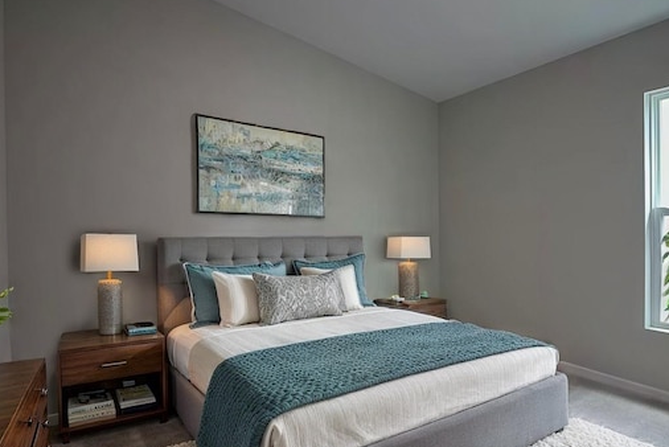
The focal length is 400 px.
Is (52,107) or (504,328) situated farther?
(504,328)

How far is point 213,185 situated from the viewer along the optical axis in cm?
335

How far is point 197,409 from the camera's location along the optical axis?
2.19 m

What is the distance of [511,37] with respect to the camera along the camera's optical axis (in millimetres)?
3525

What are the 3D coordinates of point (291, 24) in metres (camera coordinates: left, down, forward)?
(0.39, -1.79, 3.69)

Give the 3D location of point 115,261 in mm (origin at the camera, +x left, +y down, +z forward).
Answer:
(1464, 254, 2637)

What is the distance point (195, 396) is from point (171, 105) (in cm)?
222

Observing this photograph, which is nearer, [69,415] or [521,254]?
[69,415]

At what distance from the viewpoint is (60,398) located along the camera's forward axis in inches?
93.3

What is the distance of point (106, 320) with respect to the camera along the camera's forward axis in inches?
106

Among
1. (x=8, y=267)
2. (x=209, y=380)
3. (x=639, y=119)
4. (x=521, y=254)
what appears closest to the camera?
(x=209, y=380)

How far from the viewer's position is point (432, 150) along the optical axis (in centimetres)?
493

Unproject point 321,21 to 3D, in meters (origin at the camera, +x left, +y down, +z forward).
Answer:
(0.11, -1.76, 3.61)

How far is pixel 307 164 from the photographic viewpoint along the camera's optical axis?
3.88 metres

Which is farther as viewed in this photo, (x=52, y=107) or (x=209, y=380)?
(x=52, y=107)

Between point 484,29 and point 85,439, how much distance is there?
13.8 feet

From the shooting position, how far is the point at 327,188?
13.3 feet

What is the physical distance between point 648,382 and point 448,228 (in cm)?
233

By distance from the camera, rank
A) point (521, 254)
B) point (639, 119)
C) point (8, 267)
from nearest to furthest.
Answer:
point (8, 267) < point (639, 119) < point (521, 254)

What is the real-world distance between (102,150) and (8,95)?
24.0 inches

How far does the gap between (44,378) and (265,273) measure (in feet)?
5.17

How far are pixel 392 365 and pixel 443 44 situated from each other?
9.95 feet

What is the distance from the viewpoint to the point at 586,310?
11.5ft
